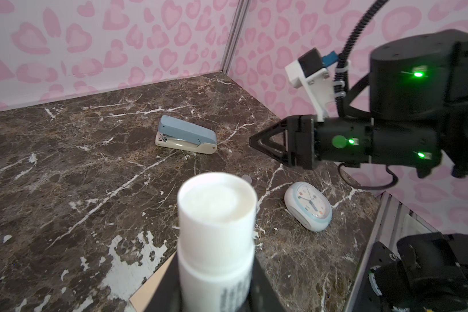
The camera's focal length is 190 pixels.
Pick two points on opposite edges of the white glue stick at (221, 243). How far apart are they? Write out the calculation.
Physical size: about 2.3 cm
Opposite edges: (177, 243), (254, 244)
Size in the image = sqrt((254 - 177)^2 + (244 - 243)^2) = 77 px
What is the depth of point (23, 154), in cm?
37.0
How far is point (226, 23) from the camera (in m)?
0.746
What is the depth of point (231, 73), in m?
0.878
